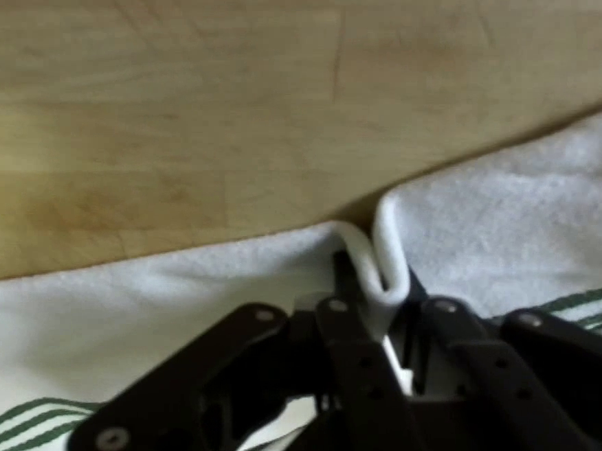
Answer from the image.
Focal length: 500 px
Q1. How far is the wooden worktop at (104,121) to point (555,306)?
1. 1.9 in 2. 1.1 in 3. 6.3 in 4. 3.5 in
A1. 3

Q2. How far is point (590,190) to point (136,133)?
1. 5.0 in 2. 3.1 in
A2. 1

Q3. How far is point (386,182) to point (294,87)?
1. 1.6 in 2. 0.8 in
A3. 1

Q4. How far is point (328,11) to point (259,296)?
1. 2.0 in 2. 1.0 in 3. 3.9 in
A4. 3

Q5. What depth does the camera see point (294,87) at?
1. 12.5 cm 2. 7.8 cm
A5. 1

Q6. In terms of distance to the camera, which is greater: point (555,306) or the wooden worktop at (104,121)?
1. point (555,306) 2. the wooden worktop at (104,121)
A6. 1

